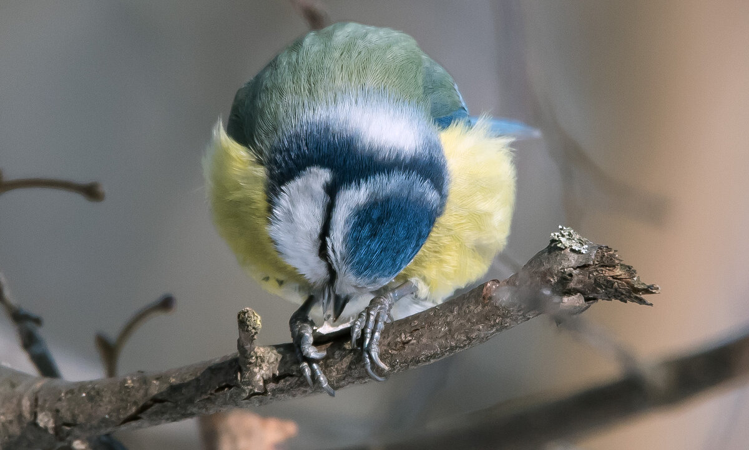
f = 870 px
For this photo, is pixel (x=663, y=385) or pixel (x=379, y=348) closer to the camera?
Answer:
Of pixel (x=663, y=385) and pixel (x=379, y=348), the lower depth value goes to pixel (x=379, y=348).
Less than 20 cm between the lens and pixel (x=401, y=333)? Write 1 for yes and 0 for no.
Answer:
1
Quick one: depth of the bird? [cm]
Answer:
The bird has a depth from the camera of 15.7 cm.
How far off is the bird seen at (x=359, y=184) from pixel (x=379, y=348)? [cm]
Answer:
The vector from pixel (x=379, y=348) to the bird seen at (x=359, y=184) has a length of 3.5 cm.
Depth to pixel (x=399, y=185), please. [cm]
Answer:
The distance between the lens and pixel (x=399, y=185) is 15.8 cm.
